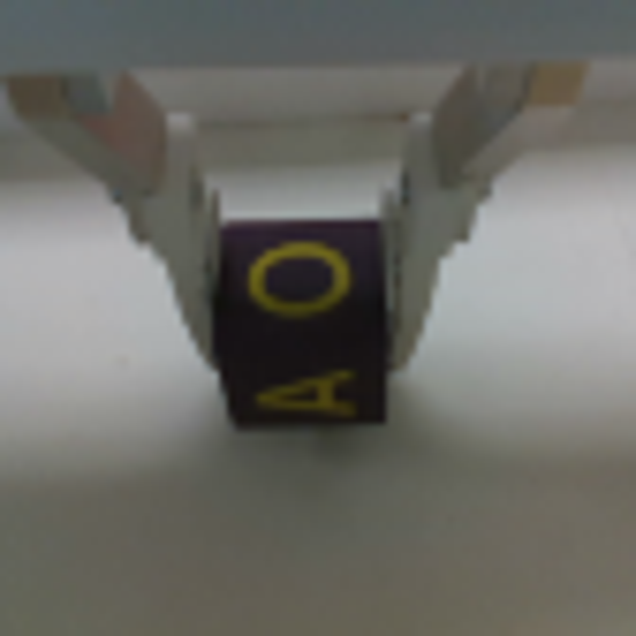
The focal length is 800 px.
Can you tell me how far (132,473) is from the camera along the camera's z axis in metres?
0.19

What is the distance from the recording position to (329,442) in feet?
0.63

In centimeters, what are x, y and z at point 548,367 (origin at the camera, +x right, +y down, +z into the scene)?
(5.7, 1.2, 20.3)

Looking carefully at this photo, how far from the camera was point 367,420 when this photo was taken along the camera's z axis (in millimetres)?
192

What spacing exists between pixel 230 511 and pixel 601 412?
0.09 m

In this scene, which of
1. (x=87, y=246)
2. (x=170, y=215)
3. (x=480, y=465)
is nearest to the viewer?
(x=170, y=215)

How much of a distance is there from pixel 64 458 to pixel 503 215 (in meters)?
0.14

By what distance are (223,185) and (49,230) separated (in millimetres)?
54

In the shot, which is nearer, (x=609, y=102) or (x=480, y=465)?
(x=480, y=465)

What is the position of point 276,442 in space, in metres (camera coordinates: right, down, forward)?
(-0.012, 0.030, 0.193)

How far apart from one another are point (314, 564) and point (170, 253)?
0.07 meters

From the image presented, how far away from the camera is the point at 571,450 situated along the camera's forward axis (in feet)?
0.62

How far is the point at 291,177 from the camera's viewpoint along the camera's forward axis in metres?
0.25

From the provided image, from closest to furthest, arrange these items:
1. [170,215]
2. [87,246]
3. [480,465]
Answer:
[170,215] → [480,465] → [87,246]

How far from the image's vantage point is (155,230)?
15.8 cm

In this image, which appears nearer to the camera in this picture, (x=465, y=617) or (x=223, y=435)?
(x=465, y=617)

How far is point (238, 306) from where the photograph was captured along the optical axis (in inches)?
7.03

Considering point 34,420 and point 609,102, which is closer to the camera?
point 34,420

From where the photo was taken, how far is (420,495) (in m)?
0.18

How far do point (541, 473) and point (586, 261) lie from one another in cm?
6.9

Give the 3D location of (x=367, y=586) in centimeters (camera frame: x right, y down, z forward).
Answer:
(0.9, 5.7, 17.1)

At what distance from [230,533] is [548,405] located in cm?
8.3

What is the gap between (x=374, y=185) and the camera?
0.25m
